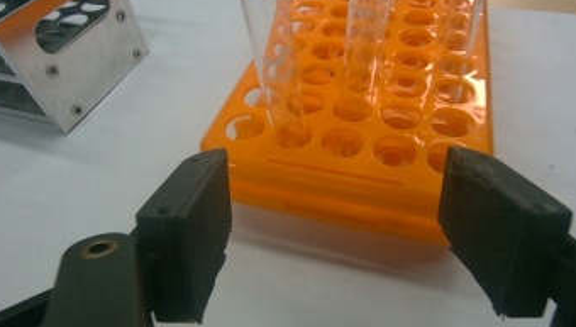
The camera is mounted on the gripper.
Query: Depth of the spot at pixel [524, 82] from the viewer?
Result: 0.250 m.
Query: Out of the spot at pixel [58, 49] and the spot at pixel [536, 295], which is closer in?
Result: The spot at pixel [536, 295].
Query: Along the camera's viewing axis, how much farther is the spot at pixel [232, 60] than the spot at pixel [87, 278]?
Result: 0.234 m.
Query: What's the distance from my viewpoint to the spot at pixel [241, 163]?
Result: 0.158 m.
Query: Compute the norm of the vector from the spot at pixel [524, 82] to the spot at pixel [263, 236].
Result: 0.211 m.
